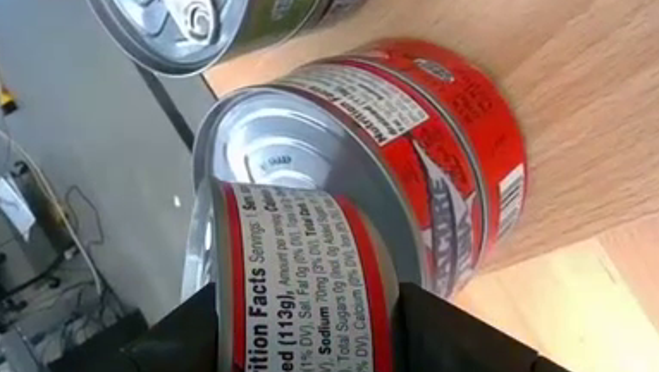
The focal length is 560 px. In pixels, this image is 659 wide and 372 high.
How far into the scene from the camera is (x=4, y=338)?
2346mm

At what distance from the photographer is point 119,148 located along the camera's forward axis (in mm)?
2083

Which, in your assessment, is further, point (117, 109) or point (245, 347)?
point (117, 109)

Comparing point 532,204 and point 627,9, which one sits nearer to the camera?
point 627,9

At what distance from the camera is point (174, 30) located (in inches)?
6.27

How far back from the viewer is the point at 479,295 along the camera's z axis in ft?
0.858

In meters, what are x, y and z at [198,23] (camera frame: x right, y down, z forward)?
(-0.036, -0.045, 0.152)

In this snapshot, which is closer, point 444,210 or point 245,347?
point 245,347

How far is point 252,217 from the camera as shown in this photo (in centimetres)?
10.0

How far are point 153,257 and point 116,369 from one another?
2.309 metres

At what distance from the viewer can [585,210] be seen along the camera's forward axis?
171mm

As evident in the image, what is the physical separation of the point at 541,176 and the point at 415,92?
53mm

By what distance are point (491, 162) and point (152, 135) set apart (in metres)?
1.891

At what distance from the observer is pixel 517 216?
17.7 cm

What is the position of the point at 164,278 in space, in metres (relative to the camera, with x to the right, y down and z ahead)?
(-0.694, 0.385, 2.259)

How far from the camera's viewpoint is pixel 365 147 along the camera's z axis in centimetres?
12.9

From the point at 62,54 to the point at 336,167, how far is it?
2262 mm

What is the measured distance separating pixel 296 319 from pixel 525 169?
4.14 inches

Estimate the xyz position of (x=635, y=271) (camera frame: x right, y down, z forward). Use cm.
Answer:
(11.1, 3.1, 21.5)

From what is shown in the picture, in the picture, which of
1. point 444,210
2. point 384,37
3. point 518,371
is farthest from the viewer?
point 384,37

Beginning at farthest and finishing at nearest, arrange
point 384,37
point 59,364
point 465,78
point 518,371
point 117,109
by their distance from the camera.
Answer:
point 59,364
point 117,109
point 384,37
point 465,78
point 518,371

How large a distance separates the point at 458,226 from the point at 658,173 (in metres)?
0.057

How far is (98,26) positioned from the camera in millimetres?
1857
